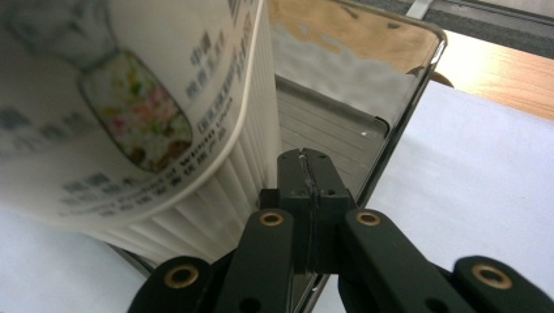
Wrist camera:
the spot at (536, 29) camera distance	1134 mm.
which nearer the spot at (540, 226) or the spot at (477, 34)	The spot at (540, 226).
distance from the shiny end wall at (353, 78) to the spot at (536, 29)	1447 mm.
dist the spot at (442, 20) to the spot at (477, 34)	149 mm.
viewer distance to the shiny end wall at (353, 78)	185 mm.
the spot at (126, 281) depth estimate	157 mm.
